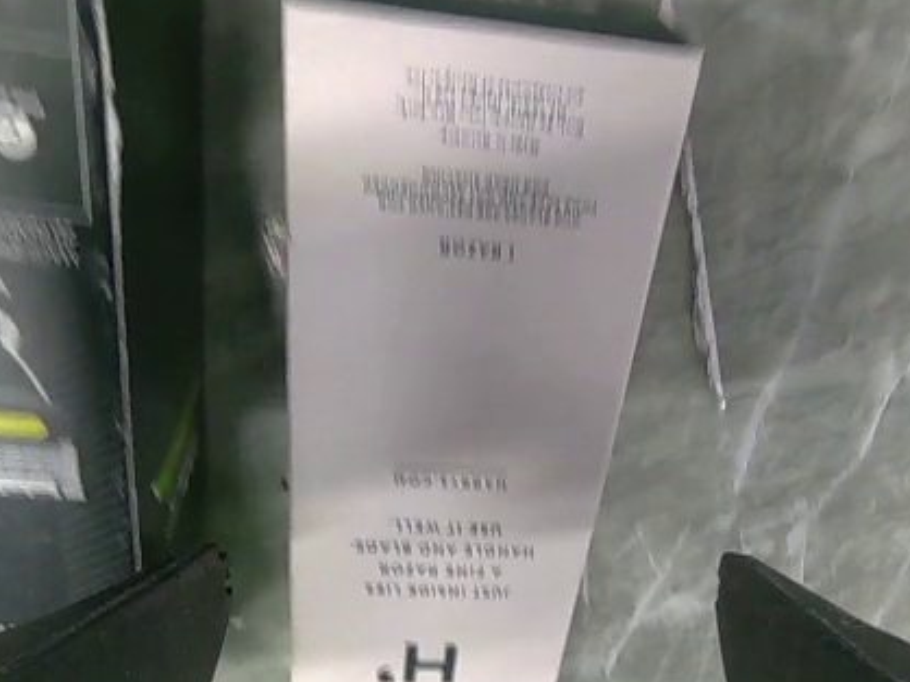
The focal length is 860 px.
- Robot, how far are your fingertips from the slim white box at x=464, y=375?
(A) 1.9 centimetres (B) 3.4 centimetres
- (B)
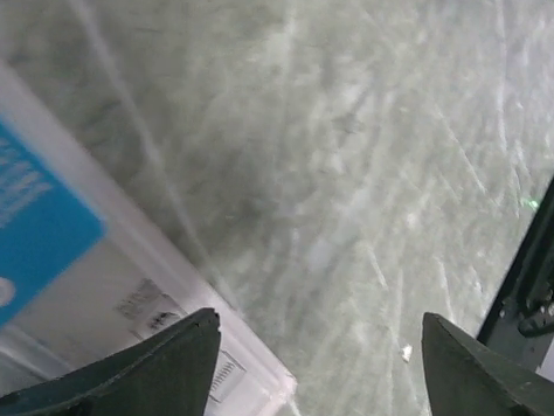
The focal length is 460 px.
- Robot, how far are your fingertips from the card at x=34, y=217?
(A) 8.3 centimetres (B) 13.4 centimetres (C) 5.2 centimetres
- (A)
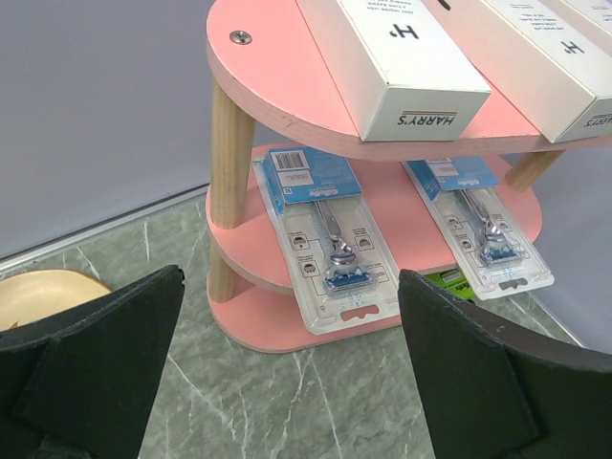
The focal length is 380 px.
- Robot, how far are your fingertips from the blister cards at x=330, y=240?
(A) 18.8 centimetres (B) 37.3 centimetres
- (A)
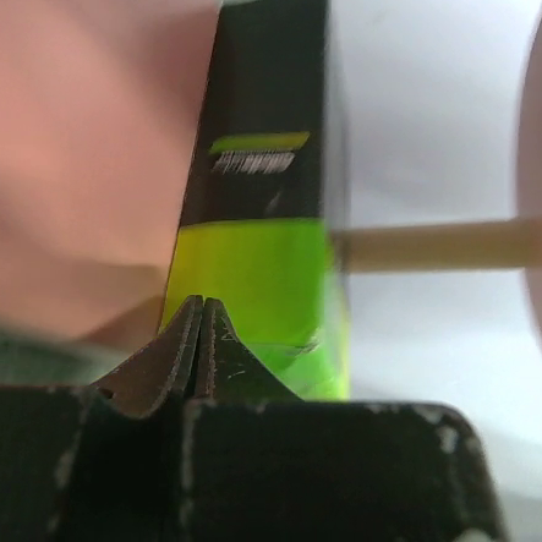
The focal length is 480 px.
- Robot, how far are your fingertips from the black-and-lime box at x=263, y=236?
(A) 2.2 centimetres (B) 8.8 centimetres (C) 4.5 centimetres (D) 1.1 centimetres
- (C)
